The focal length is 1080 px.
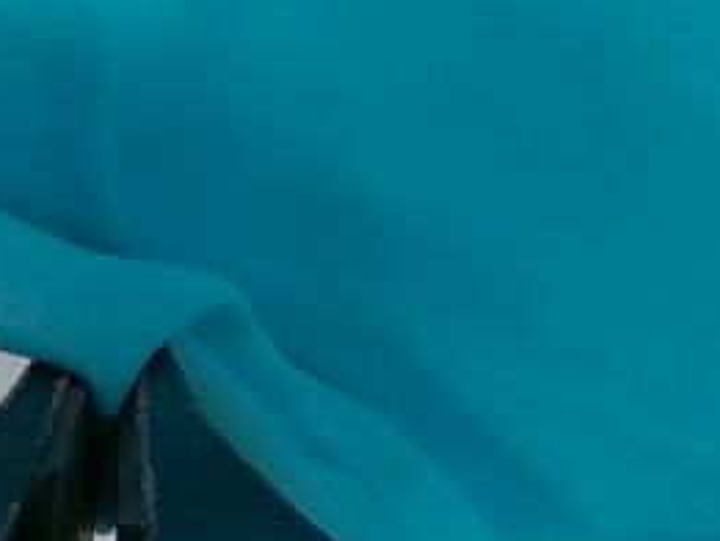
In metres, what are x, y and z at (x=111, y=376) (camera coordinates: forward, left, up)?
(0.119, 0.028, -0.012)

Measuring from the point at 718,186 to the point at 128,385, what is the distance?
0.809 ft

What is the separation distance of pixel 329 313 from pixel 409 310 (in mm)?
22

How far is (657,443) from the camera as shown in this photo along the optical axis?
344mm

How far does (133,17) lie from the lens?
0.25 meters

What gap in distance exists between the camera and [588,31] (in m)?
0.30

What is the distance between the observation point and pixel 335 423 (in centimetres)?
29.5

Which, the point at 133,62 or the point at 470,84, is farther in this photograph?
the point at 470,84

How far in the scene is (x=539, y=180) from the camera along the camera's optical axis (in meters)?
0.31

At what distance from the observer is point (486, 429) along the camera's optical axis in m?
0.33

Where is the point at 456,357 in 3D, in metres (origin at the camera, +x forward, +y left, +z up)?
(0.313, -0.026, -0.024)

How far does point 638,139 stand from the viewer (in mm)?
313

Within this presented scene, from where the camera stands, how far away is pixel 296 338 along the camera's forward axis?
29.7cm

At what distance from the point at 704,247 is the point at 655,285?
1.8 centimetres

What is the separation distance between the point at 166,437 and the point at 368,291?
19.9 cm

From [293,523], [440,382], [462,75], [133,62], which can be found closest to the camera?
[293,523]

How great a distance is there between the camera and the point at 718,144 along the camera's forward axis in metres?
0.32

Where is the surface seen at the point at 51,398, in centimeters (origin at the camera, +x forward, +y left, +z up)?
(10.9, 3.2, -1.3)

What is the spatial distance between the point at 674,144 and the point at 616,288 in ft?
0.14

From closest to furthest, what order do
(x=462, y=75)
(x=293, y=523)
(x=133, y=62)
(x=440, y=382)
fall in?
(x=293, y=523), (x=133, y=62), (x=462, y=75), (x=440, y=382)

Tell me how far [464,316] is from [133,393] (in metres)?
0.20
